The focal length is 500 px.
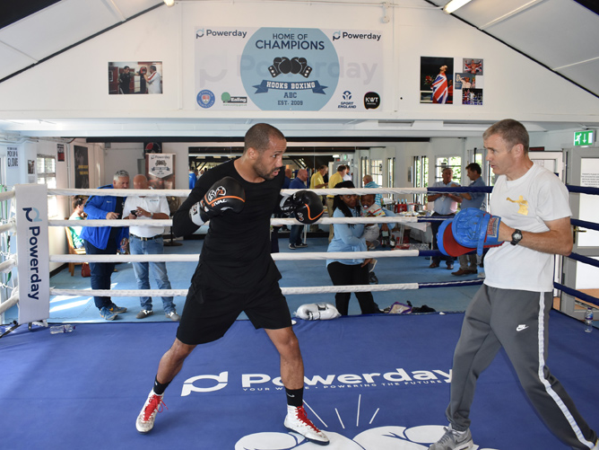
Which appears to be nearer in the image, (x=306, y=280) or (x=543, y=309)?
(x=543, y=309)

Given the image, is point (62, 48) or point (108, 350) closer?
point (108, 350)

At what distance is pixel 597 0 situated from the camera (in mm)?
3211

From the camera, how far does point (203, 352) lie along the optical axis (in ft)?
8.78

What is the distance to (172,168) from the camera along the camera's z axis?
984 centimetres

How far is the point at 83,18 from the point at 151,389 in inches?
102

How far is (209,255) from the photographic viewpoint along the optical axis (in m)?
1.91

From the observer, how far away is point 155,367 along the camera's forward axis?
2.51 m

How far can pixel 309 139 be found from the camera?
32.3 feet

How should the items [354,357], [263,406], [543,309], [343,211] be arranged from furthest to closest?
1. [343,211]
2. [354,357]
3. [263,406]
4. [543,309]

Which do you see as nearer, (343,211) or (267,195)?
(267,195)

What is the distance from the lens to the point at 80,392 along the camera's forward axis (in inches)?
88.1

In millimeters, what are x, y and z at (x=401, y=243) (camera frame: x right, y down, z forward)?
(1777, 329, 8727)

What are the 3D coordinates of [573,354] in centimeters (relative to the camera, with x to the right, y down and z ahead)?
(146, 69, 268)

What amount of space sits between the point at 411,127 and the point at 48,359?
4398mm

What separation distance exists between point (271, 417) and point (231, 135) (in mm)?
5201

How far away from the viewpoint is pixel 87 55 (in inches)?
146

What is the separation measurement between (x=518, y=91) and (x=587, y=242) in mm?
2363

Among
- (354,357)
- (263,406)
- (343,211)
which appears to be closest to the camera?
(263,406)

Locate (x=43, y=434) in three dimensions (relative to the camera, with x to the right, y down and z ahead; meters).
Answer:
(-0.97, 0.79, 1.89)

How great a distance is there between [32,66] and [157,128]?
2605 millimetres

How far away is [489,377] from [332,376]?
752 millimetres

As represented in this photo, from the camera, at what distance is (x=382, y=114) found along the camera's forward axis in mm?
3967
